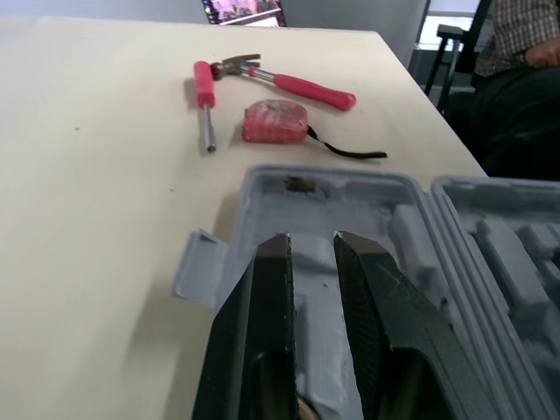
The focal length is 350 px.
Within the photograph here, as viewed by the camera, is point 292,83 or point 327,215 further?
point 292,83

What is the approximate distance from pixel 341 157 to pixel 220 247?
0.15 m

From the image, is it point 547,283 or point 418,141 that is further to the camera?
point 418,141

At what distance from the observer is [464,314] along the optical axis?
6.26 inches

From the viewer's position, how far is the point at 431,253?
7.39 inches

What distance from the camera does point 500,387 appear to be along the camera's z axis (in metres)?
0.13

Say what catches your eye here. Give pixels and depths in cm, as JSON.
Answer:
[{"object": "seated person", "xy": [524, 52], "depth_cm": 92.6}, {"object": "hammer", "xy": [297, 85], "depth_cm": 37.4}]

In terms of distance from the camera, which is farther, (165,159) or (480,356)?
(165,159)

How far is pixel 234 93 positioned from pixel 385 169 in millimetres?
192

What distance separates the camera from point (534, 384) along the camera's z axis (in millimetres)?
138

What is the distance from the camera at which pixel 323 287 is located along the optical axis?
170 millimetres

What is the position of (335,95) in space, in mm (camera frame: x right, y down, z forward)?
(55, -118, 356)

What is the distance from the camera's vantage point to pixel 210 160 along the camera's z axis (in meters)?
0.27

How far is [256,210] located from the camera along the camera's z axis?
218 millimetres

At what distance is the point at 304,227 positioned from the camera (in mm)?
214

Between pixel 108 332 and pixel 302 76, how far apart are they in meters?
0.35

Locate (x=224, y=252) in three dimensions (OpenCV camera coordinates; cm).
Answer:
(-2.9, 2.1, 17.3)

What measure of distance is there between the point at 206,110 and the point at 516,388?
11.74 inches
